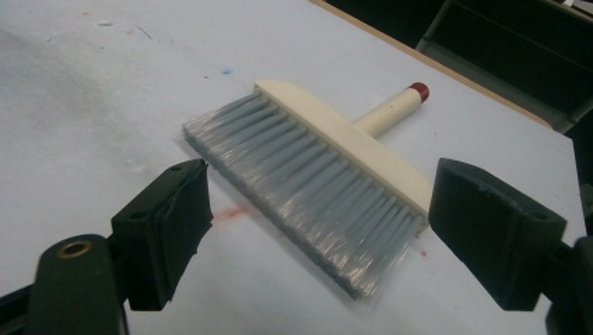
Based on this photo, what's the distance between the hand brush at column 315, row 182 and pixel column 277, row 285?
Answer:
65 mm
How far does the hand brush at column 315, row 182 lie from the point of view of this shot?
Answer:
187 mm
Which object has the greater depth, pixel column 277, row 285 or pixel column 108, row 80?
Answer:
pixel column 108, row 80
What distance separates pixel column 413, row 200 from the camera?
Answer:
188 mm
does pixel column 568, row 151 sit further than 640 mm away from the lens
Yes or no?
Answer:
no
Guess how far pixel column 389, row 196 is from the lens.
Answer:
195 mm
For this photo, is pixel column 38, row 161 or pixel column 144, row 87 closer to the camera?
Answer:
pixel column 38, row 161
